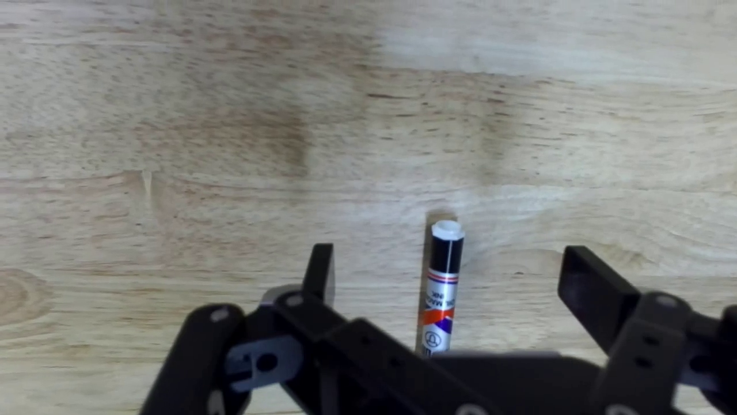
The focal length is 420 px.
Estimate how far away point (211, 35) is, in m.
0.172
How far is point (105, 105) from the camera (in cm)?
17.9
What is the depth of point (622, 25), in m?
0.185
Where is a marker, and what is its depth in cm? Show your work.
Location: (446, 246)
Endpoints: (427, 287), (456, 289)
Size in pixels = √((456 − 427)² + (289 − 287)²) = 29 px
True size ≈ 1.4 cm
Distance from the camera = focal length × true size ÷ size in pixels = 420 × 1.4 ÷ 29 = 20.3 cm
